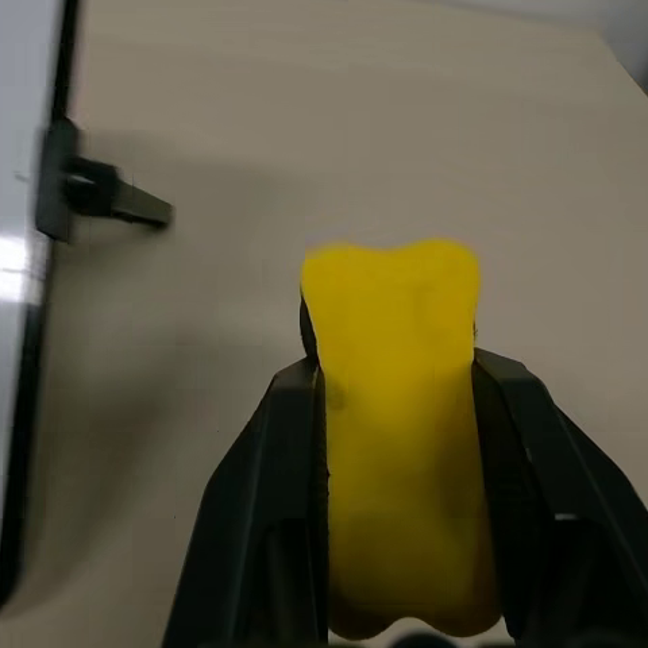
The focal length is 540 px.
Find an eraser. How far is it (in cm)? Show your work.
Location: (396, 447)
Edges: (388, 248), (410, 616)
Apparent size = sqrt((410 - 388)^2 + (616 - 248)^2) = 369 px
Physical size: about 6.1 cm
Depth = focal length * physical size / apparent size = 540 * 6.1 / 369 = 8.9 cm
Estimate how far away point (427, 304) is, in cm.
9.6
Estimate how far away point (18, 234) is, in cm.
15.0
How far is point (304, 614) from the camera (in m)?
0.063
